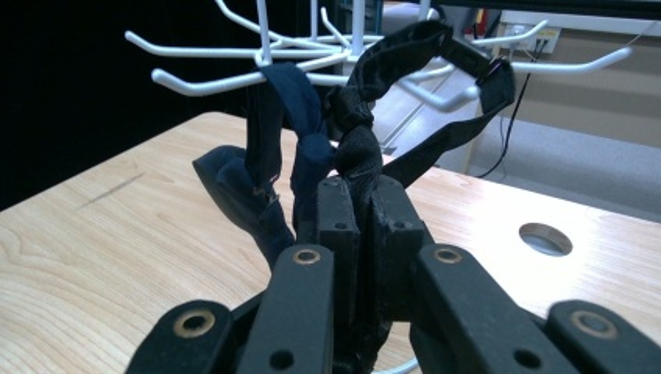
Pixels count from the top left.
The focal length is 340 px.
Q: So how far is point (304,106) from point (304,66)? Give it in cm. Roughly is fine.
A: 4 cm
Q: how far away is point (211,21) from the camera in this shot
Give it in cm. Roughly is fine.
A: 129 cm
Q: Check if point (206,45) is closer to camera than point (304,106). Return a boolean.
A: false
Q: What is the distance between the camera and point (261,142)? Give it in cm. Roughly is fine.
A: 15 cm
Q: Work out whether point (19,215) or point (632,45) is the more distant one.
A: point (632,45)
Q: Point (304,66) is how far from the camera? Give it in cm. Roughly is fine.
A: 14 cm
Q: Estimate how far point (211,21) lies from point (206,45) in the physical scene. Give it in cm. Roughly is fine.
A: 9 cm
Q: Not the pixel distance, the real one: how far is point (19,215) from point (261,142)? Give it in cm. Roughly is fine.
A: 40 cm
